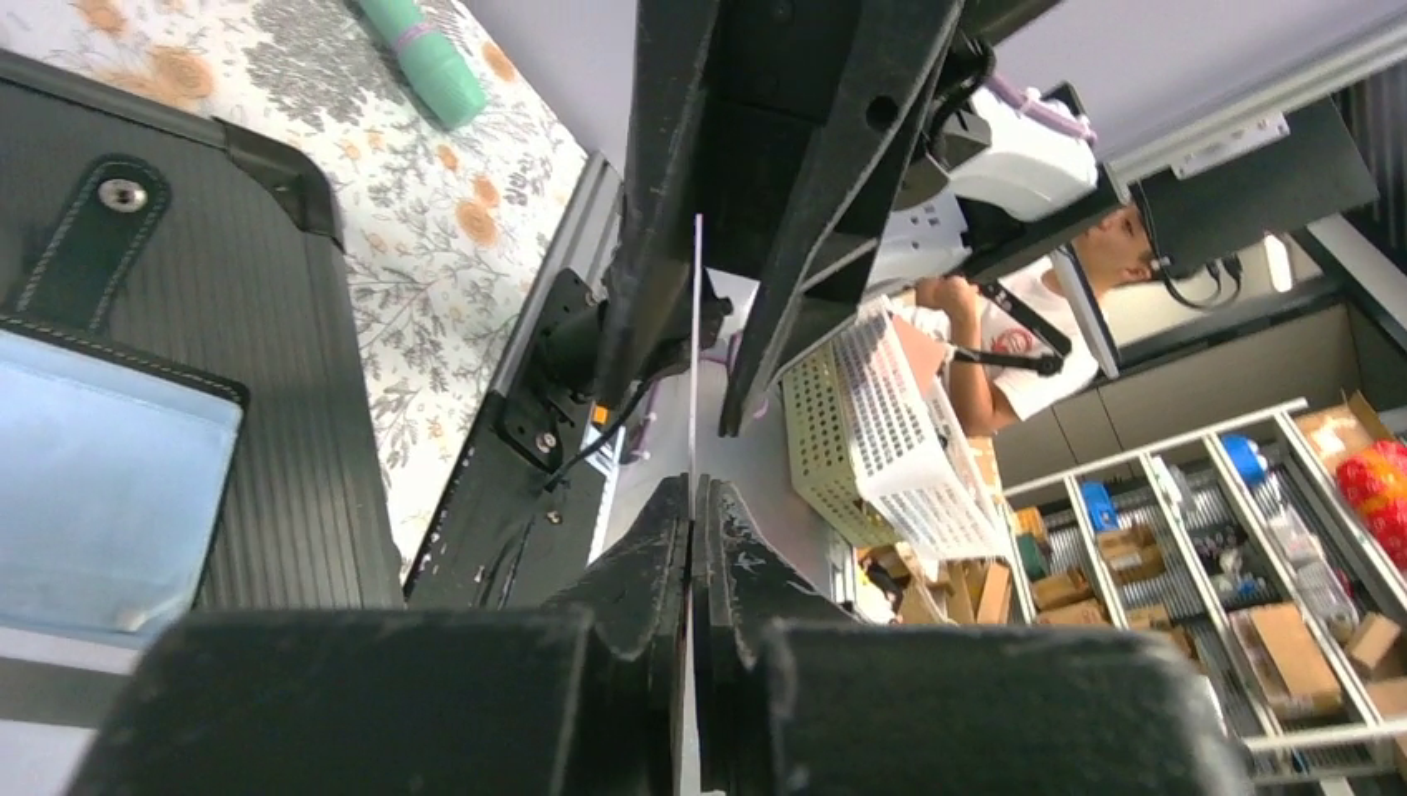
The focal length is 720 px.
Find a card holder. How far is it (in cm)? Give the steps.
Position in the image: (120, 422)
Edge pixels: (52, 631), (127, 348)
Apparent size = sqrt((127 - 52)^2 + (631 - 348)^2) = 293 px
Physical size: about 8.3 cm
Depth = focal length * physical size / apparent size = 720 * 8.3 / 293 = 20.4 cm
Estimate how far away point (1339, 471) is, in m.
3.596
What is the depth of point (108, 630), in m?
0.181
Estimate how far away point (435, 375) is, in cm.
46.5
